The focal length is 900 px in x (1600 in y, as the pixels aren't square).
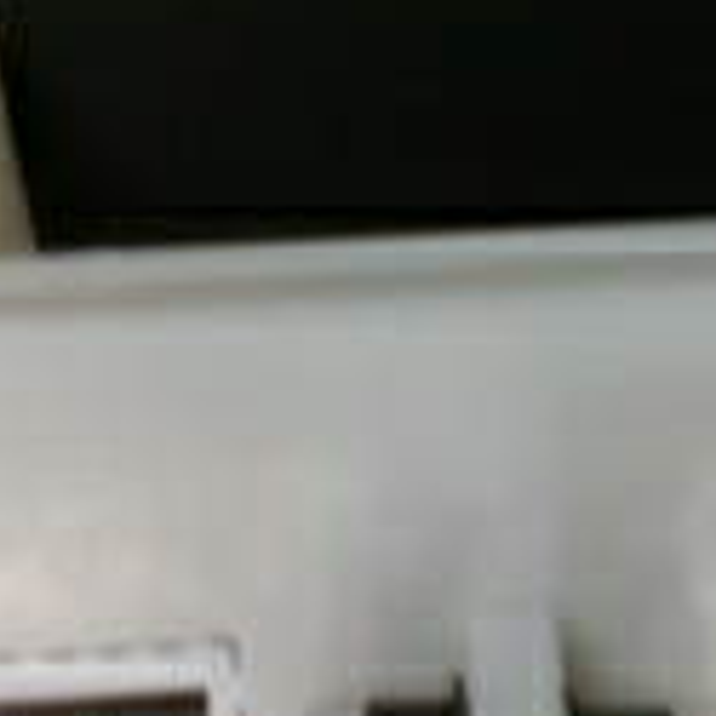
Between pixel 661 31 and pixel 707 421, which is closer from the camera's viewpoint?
pixel 707 421

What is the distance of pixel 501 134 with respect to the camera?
0.431 feet

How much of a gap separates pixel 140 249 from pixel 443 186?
0.045 metres

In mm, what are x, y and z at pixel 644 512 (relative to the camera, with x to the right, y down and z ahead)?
(34, 10, 104)

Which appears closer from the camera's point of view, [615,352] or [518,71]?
[615,352]

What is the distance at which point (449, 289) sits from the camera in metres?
0.100

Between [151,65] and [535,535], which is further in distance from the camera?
[151,65]

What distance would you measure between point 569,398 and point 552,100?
0.038 metres

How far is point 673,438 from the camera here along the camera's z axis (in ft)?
0.333

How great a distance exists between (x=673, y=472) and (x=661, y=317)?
0.011 m

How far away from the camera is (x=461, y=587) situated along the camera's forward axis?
108 millimetres

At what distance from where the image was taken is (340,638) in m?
0.110

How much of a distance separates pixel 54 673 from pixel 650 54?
0.302 ft

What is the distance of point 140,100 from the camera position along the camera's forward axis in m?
0.133

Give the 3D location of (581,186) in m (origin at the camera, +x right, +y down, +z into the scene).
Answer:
(0.033, -0.014, 0.133)

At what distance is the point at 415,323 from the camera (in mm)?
100

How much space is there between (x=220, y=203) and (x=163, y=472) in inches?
1.40

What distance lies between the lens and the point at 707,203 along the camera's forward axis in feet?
0.435

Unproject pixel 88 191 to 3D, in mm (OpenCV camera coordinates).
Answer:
(-39, -14, 136)

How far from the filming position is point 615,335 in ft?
0.325

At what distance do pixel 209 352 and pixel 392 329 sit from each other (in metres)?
0.020
